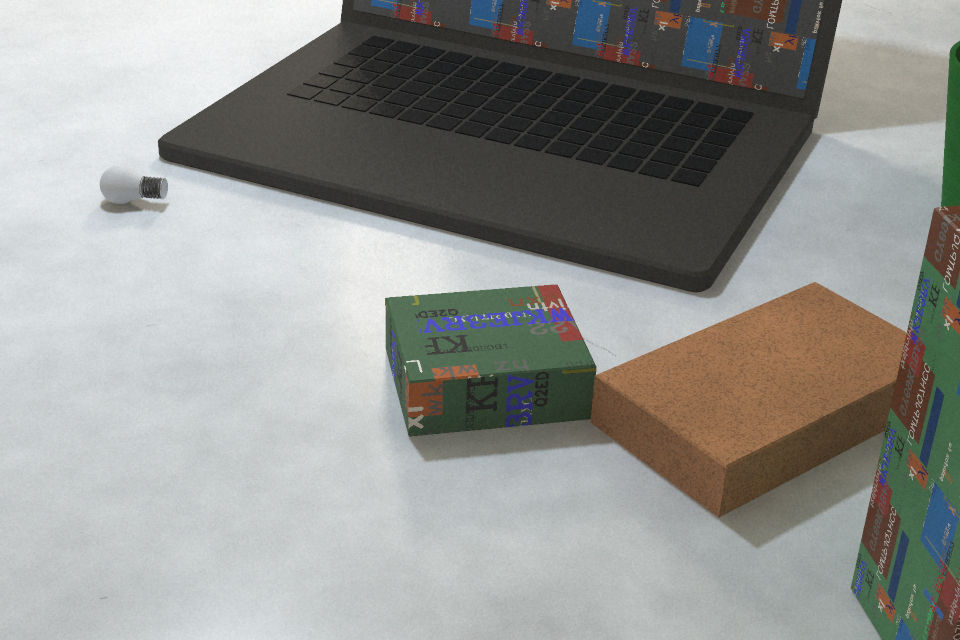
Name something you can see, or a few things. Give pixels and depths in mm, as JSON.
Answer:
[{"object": "bulb", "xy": [130, 185], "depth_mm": 779}]

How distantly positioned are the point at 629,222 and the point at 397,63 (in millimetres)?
247

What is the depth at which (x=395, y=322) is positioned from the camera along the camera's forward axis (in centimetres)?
64.3

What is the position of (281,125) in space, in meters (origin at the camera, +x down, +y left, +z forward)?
(-0.114, 0.117, 0.854)

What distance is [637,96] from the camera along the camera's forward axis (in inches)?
35.56

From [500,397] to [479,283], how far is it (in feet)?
0.407

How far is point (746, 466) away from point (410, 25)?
1.656 feet

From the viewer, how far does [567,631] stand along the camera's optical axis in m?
0.524

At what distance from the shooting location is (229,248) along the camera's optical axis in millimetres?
753

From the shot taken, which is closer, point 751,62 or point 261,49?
point 751,62

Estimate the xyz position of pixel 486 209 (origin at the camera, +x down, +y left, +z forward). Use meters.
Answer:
(-0.059, -0.003, 0.772)

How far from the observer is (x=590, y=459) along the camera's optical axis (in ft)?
2.002

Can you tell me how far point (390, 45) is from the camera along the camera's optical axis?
38.02 inches

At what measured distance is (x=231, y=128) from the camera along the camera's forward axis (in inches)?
33.41

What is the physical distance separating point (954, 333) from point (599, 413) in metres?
0.198

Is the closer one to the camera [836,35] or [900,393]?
[900,393]

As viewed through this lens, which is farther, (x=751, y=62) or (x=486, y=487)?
(x=751, y=62)

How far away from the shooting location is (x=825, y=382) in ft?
2.025
